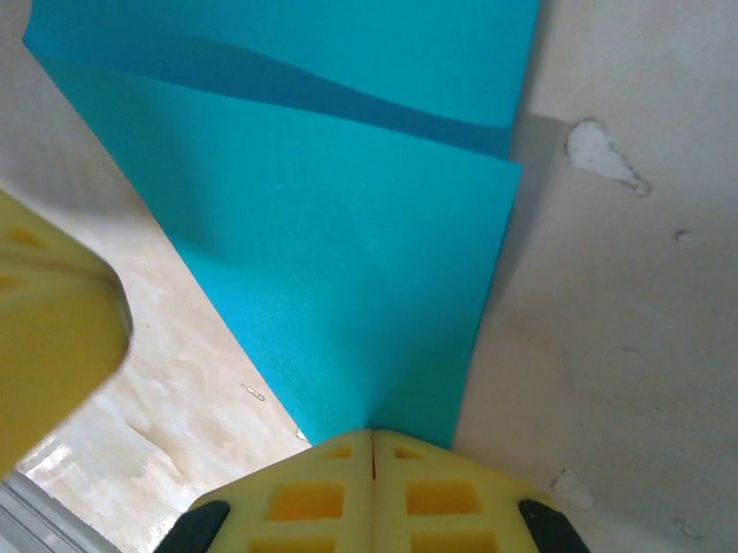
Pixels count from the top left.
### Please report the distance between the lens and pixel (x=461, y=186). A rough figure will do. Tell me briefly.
It's 64 mm away.

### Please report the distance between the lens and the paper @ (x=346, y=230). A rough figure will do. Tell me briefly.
It's 75 mm away.

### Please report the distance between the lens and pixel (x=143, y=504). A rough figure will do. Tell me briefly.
It's 160 mm away.

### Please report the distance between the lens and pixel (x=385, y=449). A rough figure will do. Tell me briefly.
It's 80 mm away.

